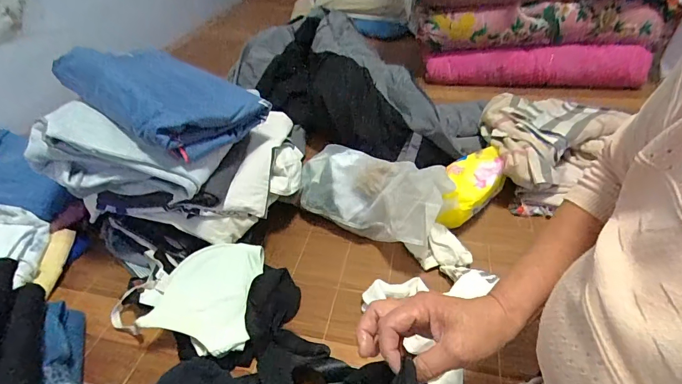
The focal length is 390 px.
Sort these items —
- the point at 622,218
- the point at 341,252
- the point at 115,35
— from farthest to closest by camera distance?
1. the point at 115,35
2. the point at 341,252
3. the point at 622,218

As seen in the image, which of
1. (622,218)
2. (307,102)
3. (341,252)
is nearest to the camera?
(622,218)

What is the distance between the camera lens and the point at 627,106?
3.229 ft

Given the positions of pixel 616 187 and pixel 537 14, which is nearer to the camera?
pixel 616 187

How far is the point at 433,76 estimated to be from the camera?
123.8cm

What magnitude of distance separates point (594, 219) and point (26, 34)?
145.4cm

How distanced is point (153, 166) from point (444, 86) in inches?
35.73

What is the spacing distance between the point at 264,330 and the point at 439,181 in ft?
1.10

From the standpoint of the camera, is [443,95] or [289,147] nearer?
[289,147]

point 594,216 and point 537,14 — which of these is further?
point 537,14

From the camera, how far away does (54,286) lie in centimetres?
61.4

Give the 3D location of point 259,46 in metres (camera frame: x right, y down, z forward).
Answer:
(-0.202, -0.362, 0.960)

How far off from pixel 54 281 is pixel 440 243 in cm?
62.3

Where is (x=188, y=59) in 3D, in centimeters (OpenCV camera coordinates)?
(-73.2, -63.8, 185.3)

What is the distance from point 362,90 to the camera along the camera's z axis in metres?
0.92

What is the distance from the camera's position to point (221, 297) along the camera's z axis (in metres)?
0.54

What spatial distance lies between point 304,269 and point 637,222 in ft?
1.63

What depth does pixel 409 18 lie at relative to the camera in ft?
4.98

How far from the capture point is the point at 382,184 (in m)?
0.65

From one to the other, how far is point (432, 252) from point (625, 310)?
0.43 meters

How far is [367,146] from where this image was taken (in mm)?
876

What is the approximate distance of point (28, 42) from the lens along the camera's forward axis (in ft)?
3.67

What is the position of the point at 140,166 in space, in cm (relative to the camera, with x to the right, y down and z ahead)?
(-26.8, -3.4, 51.5)
